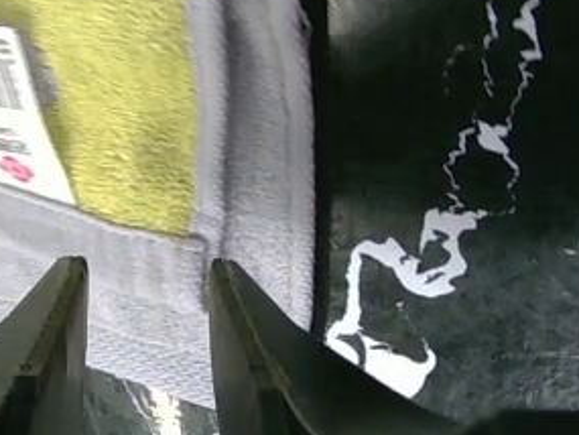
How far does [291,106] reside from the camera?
0.15m

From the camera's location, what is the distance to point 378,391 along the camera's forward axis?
0.296 feet

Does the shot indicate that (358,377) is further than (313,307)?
No

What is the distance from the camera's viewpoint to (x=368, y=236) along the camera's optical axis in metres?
0.16

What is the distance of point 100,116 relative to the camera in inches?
6.43

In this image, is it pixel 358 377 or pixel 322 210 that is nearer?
pixel 358 377

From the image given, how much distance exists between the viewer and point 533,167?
0.14m

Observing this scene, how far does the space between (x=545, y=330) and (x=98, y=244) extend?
0.314 feet

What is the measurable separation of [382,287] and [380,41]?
0.169 ft

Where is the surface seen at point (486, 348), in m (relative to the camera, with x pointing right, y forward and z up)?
(0.037, 0.163, -0.025)

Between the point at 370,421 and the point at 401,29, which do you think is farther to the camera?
the point at 401,29

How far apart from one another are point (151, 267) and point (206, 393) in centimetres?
3.8

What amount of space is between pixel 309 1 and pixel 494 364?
0.08 metres

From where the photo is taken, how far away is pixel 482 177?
0.14 metres

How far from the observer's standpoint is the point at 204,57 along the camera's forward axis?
0.15m

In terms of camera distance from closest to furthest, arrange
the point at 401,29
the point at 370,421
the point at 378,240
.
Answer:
the point at 370,421 → the point at 401,29 → the point at 378,240

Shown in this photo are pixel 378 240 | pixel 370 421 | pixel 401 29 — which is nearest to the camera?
pixel 370 421

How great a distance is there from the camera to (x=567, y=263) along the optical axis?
0.482 feet

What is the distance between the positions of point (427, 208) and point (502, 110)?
24 mm

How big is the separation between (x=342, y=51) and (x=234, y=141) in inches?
1.16

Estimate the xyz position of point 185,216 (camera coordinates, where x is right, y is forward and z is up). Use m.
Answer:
(-0.022, 0.171, 0.000)

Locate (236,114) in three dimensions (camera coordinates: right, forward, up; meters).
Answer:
(-0.010, 0.155, 0.020)

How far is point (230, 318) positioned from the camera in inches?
4.53
